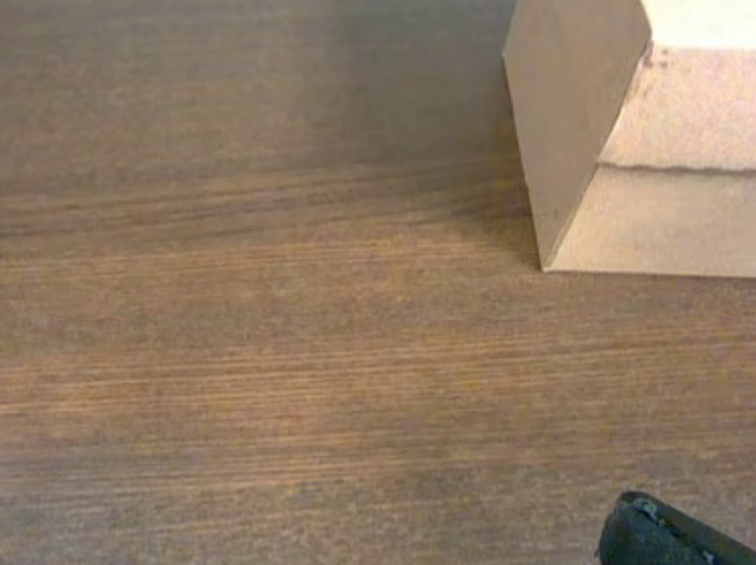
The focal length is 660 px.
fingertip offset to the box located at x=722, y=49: right 108 mm, up 55 mm, forward 101 mm
